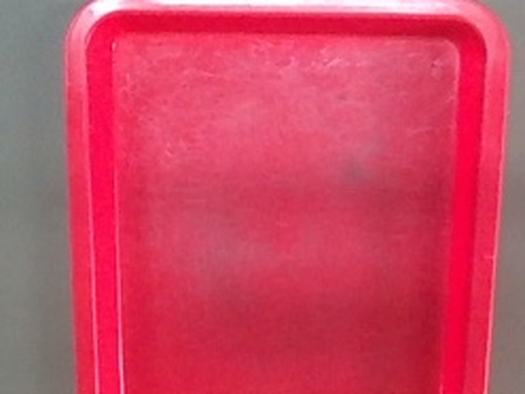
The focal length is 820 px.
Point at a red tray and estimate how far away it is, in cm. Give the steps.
Pixel: (288, 155)
Endpoints: (72, 248), (495, 253)
Size in the image = sqrt((495 - 72)^2 + (253 - 248)^2) = 423 px
Actual size: about 26.4 cm
Distance from the camera = focal length * actual size / size in the image = 820 * 26.4 / 423 = 51.2 cm
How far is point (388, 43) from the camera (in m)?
0.510
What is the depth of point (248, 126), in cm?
52.3
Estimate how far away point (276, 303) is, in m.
0.546
